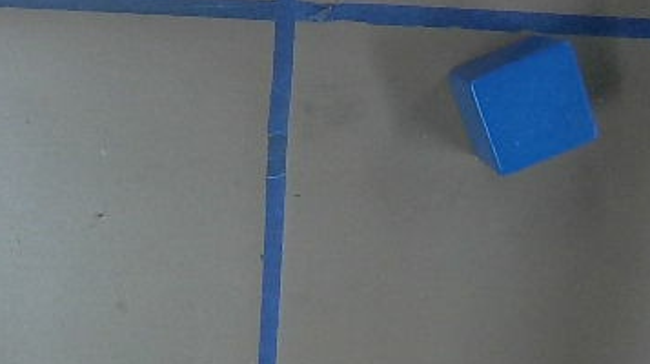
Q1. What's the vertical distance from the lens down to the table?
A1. 44.0 cm

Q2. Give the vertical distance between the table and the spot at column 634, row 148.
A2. 0.0 cm

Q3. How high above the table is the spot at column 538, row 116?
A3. 5.1 cm

